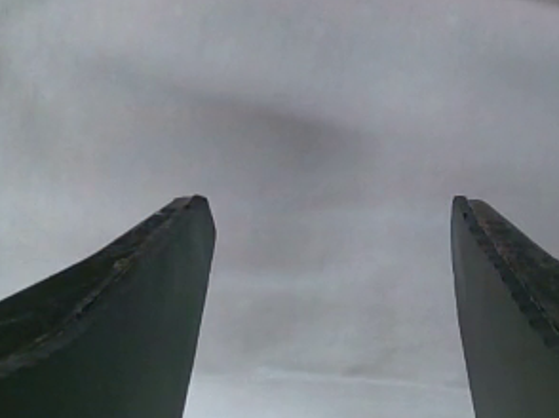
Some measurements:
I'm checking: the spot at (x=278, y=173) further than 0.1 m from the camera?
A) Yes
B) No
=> A) Yes
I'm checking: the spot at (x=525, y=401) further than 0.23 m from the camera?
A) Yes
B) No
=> B) No
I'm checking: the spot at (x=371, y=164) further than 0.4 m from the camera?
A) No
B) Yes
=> A) No
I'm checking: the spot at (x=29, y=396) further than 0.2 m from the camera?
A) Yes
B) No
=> B) No
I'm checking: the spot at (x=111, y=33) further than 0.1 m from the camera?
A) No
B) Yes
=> B) Yes
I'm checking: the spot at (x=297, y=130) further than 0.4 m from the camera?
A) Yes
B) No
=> B) No
